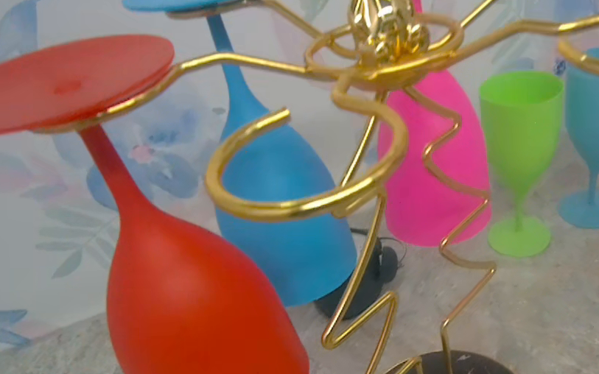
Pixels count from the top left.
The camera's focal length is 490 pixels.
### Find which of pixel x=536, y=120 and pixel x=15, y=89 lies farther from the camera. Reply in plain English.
The more distant is pixel x=536, y=120.

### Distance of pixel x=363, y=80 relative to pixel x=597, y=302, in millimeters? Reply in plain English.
They're about 372 mm apart.

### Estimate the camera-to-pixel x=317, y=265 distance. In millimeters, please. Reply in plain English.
About 330 mm.

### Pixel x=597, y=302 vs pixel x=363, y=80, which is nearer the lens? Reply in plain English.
Pixel x=363, y=80, by the look of it.

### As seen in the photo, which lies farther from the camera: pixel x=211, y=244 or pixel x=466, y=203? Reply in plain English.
Pixel x=466, y=203 is further.

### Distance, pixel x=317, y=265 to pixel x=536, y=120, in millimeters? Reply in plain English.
About 256 mm.

